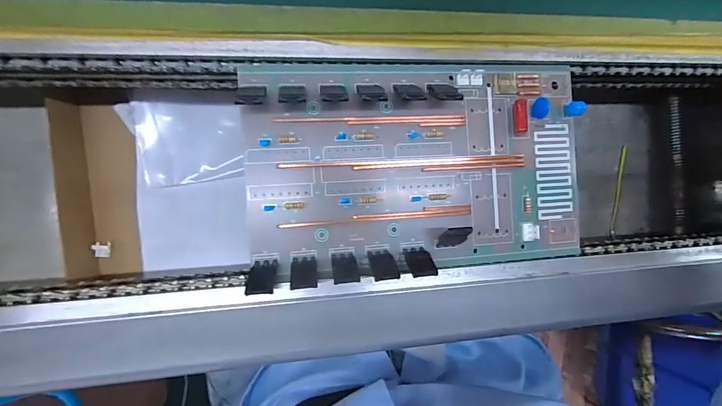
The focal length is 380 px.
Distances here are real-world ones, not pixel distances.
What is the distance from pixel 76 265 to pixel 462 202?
0.937 ft

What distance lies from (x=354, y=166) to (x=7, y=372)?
0.22 m

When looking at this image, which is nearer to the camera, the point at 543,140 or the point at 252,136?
the point at 252,136

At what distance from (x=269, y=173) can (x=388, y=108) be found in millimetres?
86

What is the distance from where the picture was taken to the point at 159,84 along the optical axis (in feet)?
0.86

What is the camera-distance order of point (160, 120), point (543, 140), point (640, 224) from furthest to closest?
point (640, 224) → point (160, 120) → point (543, 140)

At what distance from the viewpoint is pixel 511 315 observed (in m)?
0.24

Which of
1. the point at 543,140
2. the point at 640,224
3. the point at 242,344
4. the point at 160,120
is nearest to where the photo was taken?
the point at 242,344

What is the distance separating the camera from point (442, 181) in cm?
24.9

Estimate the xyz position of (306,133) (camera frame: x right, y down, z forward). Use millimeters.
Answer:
(-33, -43, 240)

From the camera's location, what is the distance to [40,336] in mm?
216

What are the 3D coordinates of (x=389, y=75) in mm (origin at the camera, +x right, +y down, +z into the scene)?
(19, -83, 248)

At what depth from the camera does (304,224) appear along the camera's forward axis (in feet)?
0.78

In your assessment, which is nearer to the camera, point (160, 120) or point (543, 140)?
point (543, 140)

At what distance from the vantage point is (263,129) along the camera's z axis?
9.32 inches

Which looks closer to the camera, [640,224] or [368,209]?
[368,209]

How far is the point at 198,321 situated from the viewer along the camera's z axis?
22.3 cm

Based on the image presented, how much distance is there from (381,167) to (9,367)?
23.4cm

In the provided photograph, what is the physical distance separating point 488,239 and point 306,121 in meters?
0.14

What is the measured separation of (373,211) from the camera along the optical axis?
0.800 ft

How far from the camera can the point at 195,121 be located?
31.4cm

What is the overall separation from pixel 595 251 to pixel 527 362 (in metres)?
0.16

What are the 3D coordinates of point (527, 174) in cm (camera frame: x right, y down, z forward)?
(11.5, -2.0, 25.7)
